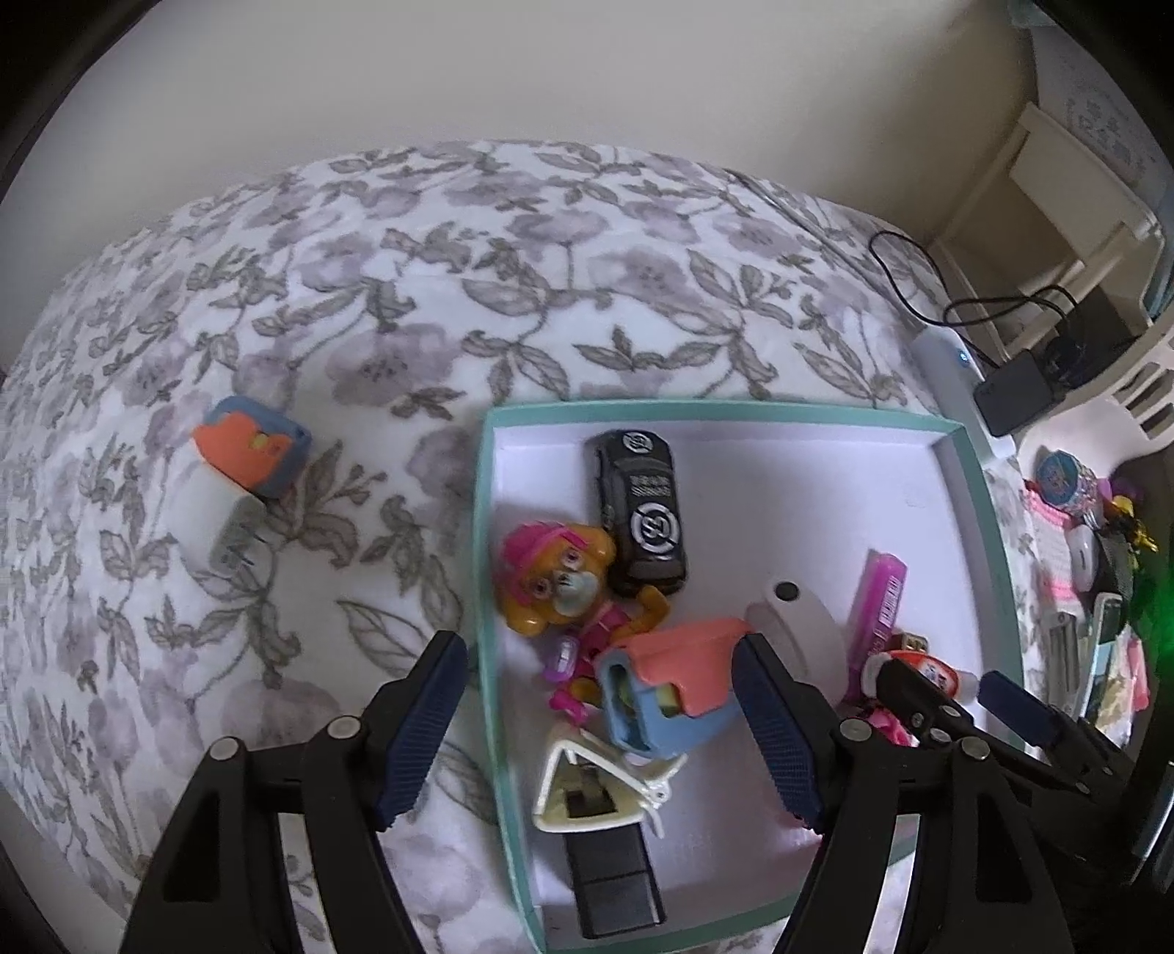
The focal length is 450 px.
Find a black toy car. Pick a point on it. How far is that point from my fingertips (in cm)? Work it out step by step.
Where the fingertips would meet: pixel (594, 634), depth: about 13.1 cm
Black toy car: pixel (637, 488), depth: about 17.4 cm
Forward = object depth - fingertip depth = 17.4 - 13.1 = 4.3 cm
Right of the fingertips: about 1.7 cm
Down from the fingertips: about -4.6 cm
Total distance = sqrt(forward^2 + right^2 + down^2) = sqrt(4.3^2 + 1.7^2 + (-4.6)^2) = 6.5 cm
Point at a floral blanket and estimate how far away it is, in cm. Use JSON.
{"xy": [381, 296], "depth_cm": 22.7}
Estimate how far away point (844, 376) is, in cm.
25.2
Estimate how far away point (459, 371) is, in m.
0.217
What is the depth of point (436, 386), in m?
0.212
